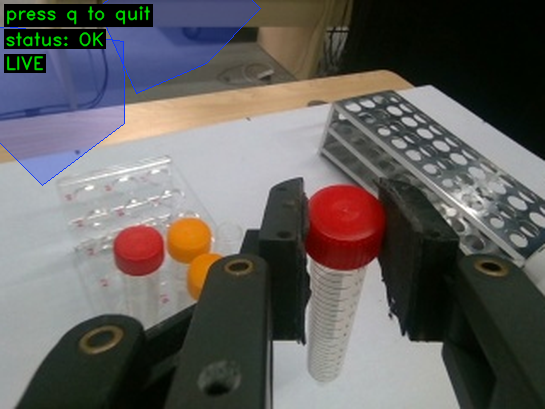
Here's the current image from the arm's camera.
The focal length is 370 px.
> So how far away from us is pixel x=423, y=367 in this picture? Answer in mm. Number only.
279
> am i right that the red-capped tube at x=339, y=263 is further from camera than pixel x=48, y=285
Nope
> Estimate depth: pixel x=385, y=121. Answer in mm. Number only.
394
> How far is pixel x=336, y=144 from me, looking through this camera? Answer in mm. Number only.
433
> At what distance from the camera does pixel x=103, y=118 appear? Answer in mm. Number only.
468
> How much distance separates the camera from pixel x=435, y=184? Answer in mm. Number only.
328
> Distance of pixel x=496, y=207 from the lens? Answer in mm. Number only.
318
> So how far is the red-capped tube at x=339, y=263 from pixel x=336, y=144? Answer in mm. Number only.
350
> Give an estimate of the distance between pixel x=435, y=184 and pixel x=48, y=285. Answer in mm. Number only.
325
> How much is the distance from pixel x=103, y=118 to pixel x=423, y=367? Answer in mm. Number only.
441
